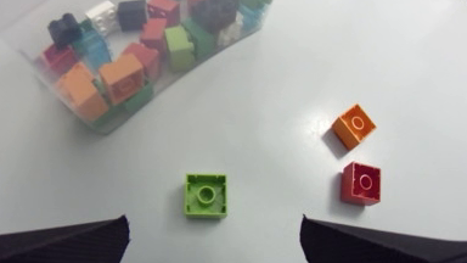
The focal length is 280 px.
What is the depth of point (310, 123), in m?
0.25
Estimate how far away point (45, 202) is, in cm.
21.6
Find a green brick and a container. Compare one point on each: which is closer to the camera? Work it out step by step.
Green brick: at (204, 185), depth ~ 21.8 cm
Container: at (112, 21), depth ~ 14.0 cm
Compare the depths: 14.0 < 21.8
Answer: container
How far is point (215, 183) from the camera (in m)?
0.22
